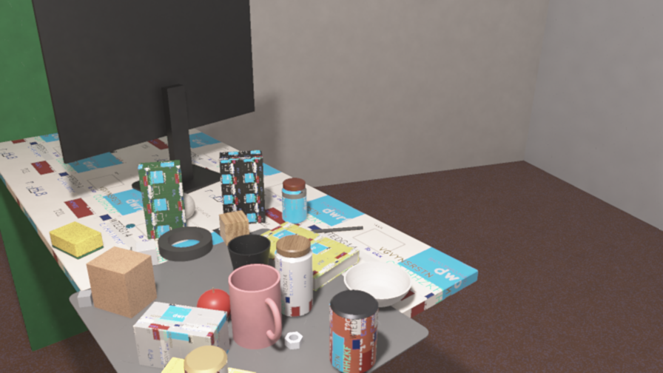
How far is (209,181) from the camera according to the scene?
150.3cm

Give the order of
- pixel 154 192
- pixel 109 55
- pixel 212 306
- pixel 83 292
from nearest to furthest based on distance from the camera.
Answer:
1. pixel 212 306
2. pixel 83 292
3. pixel 154 192
4. pixel 109 55

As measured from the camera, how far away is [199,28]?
56.68 inches

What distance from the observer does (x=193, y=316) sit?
0.82m

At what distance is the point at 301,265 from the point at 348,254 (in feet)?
0.69

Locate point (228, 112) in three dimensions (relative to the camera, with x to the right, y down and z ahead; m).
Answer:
(-0.311, -0.224, 1.597)

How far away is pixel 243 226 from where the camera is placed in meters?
1.18

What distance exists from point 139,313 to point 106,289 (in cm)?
7.2

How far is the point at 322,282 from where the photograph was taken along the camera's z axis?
103.8 cm

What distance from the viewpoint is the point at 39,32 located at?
1120 millimetres

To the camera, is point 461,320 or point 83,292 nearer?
point 83,292

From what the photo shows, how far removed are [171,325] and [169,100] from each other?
751 millimetres

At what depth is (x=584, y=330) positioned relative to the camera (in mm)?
2293

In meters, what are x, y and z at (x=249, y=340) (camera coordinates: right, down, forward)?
(-0.132, 0.249, 0.860)

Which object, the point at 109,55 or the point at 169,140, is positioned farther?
the point at 169,140

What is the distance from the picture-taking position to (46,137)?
189.6cm

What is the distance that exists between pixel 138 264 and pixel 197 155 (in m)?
0.85
